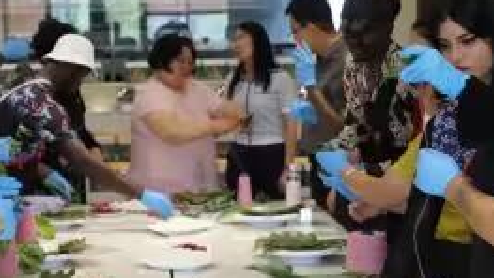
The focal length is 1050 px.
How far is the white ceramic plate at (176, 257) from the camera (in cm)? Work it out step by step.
Opposite edges: (140, 259), (213, 258)
True span ≈ 20.5 cm
Span in the image = √((213 − 140)² + (259 − 258)²) = 73 px
Distance = focal length × true span / span in the image = 1050 × 20.5 / 73 = 294.9 cm
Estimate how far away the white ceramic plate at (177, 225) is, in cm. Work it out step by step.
Opposite edges: (147, 228), (216, 222)
True span ≈ 23.5 cm
Span in the image = √((216 − 147)² + (228 − 222)²) = 69 px
Distance = focal length × true span / span in the image = 1050 × 23.5 / 69 = 357.6 cm
